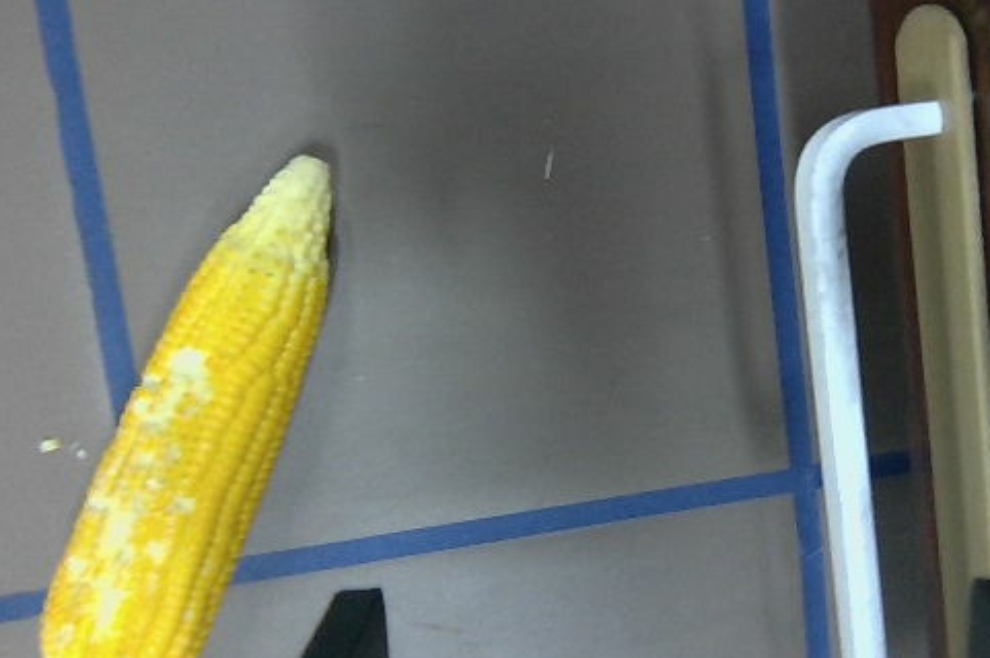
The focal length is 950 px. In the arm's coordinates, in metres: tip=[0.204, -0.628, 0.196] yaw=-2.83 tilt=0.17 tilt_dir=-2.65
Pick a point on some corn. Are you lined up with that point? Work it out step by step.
Corn: pixel (145, 572)
Spot straight below the gripper: (546, 376)
Offset right in the picture ≈ -0.129 m
Offset up in the picture ≈ -0.046 m
Picture right, in the arm's axes = (cos(yaw), sin(yaw)) = (cos(-2.83), sin(-2.83)) = (-0.952, -0.307)
Picture up, in the arm's axes = (-sin(yaw), cos(yaw)) = (0.307, -0.952)
Move = offset right × picture right + offset up × picture up = -0.129 × (-0.952, -0.307) + (-0.046) × (0.307, -0.952) = (0.109, 0.083) m
Target = tip + move = (0.204, -0.628) + (0.109, 0.083) = (0.313, -0.545) m
Distance to move = √(0.109² + 0.083²) = 0.137 m
Lined up (within 0.02 m)? 0.137 ≥ 0.02, so no
